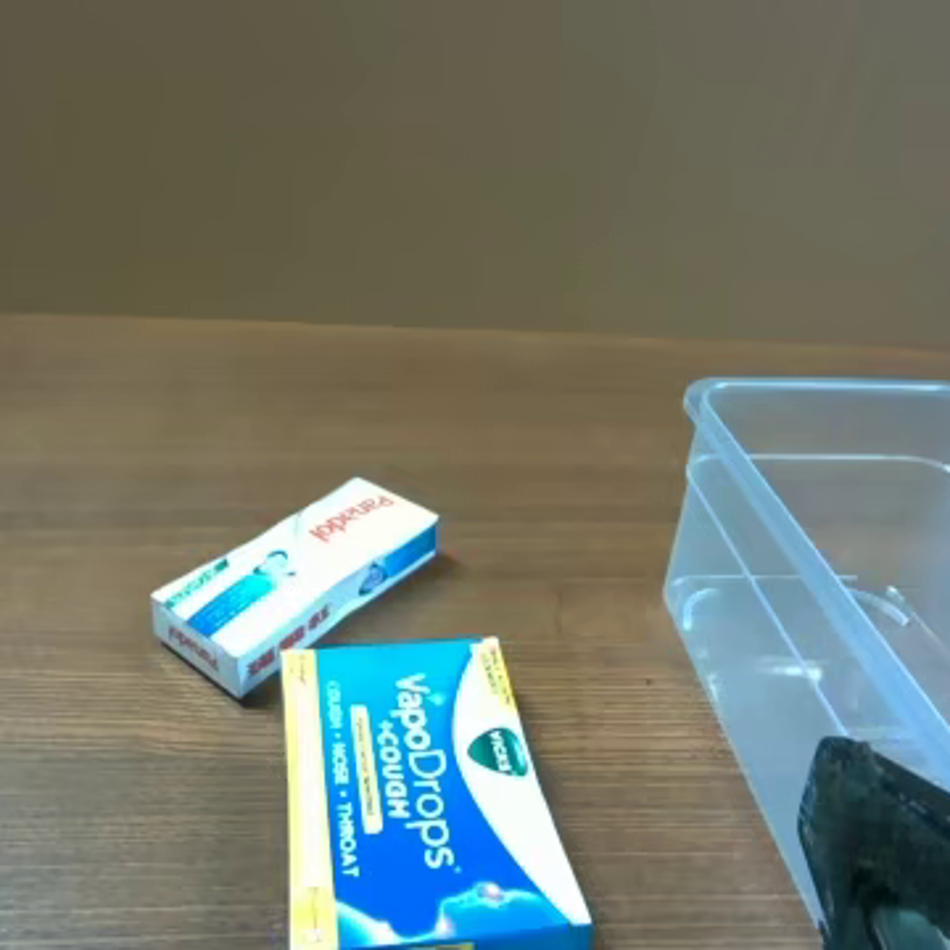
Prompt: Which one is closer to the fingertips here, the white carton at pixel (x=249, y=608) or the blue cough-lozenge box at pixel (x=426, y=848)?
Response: blue cough-lozenge box

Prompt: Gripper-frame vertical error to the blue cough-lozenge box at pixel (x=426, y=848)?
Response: 12.8 cm down

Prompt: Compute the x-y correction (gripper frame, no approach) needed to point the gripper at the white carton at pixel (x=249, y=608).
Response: 5.4 cm left; 11.4 cm down

